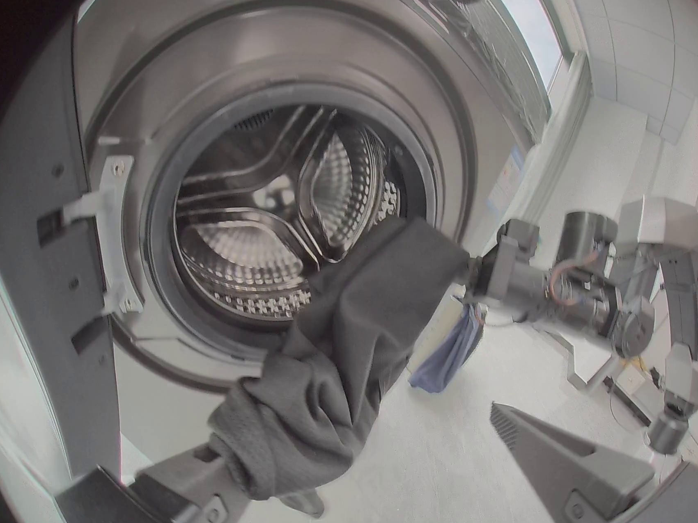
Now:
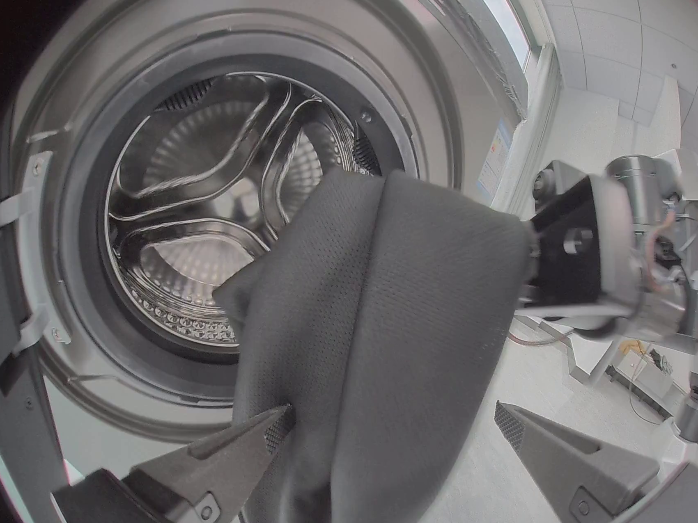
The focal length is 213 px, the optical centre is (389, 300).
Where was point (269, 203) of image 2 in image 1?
[303, 197]
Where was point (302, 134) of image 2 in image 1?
[335, 135]
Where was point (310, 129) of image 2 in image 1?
[343, 132]
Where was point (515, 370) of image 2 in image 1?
[513, 369]
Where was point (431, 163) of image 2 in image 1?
[448, 187]
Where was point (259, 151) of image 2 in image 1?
[298, 150]
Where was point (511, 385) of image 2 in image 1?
[508, 385]
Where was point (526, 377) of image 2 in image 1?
[524, 377]
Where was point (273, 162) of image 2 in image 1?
[310, 160]
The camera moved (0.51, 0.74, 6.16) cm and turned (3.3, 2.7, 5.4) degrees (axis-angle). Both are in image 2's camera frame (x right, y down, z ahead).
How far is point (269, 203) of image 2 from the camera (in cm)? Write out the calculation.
Match in image 1: (303, 197)
Lens distortion: too large to triangulate
Depth by eye ≈ 34.9 cm
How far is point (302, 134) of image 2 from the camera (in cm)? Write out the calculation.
Match in image 1: (335, 135)
Lens distortion: too large to triangulate
Depth by eye ≈ 33.8 cm
